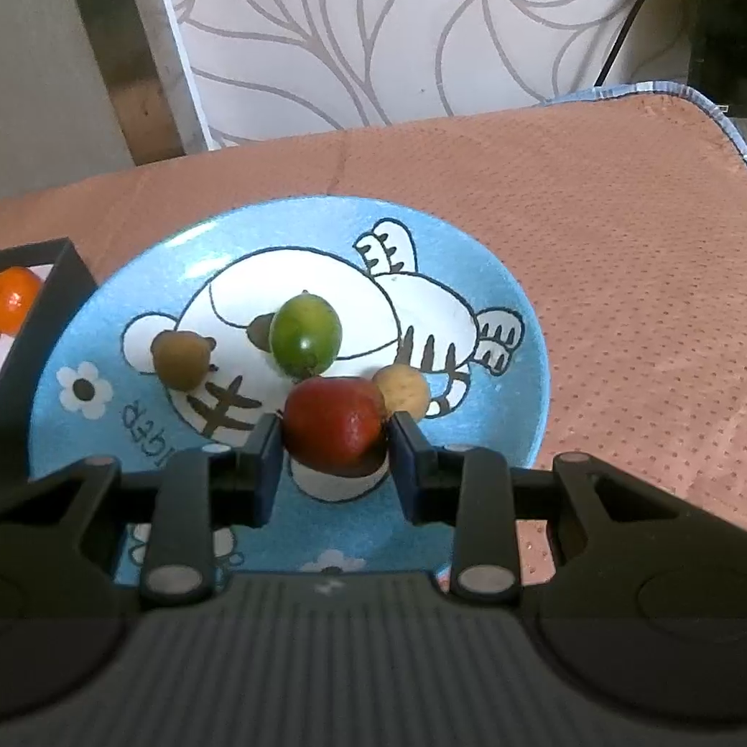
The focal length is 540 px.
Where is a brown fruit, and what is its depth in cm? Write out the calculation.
Position in the image: (180, 361)
Edges: (176, 391), (183, 331)
Apparent size = √((183 − 176)² + (391 − 331)²) = 60 px
True size ≈ 2.6 cm
Distance = focal length × true size ÷ apparent size = 540 × 2.6 ÷ 60 = 23.4 cm
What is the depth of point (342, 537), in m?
0.169
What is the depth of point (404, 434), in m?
0.121
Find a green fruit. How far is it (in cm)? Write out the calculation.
Position in the image: (306, 334)
Edges: (277, 365), (333, 309)
Apparent size = √((333 − 277)² + (365 − 309)²) = 79 px
True size ≈ 3.2 cm
Distance = focal length × true size ÷ apparent size = 540 × 3.2 ÷ 79 = 21.9 cm
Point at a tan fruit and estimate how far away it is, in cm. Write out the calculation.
Position in the image: (403, 393)
Edges: (393, 365), (416, 420)
Apparent size = √((416 − 393)² + (420 − 365)²) = 60 px
True size ≈ 2.2 cm
Distance = focal length × true size ÷ apparent size = 540 × 2.2 ÷ 60 = 19.8 cm
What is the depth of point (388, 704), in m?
0.037
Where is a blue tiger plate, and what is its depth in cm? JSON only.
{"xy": [511, 401], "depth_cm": 18.0}
